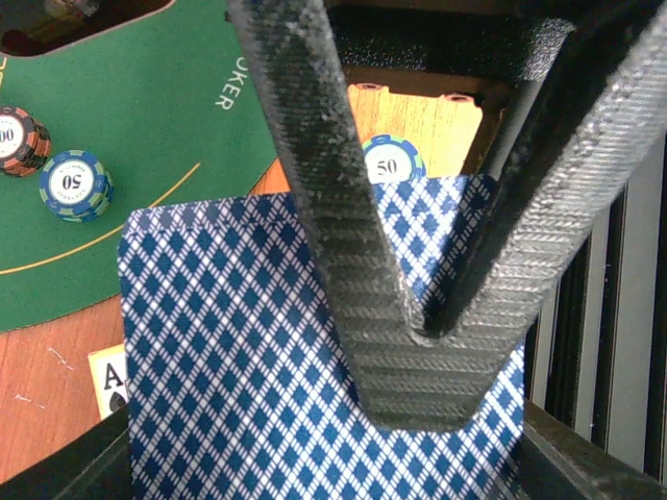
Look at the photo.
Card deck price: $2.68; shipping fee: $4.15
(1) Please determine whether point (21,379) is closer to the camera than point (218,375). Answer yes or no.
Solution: no
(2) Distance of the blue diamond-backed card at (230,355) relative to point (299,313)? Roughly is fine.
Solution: 13 millimeters
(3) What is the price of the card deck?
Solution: The card deck costs $2.68.
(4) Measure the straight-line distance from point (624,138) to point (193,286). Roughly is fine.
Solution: 62 millimeters
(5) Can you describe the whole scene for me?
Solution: A dark gripper is in front of a blue and white patterned playing card back, seen up close. Behind it are a green poker mat with printed lettering, some poker chips and an ace on a wooden surface. Dark grooved strips run along the right side.
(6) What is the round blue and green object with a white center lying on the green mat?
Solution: It is a poker chip marked 50.
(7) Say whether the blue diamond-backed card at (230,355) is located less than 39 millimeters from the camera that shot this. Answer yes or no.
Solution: no
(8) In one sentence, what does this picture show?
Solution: It shows a close-up of a gripper at a blue and white patterned card, with a green poker mat and poker chips behind it.
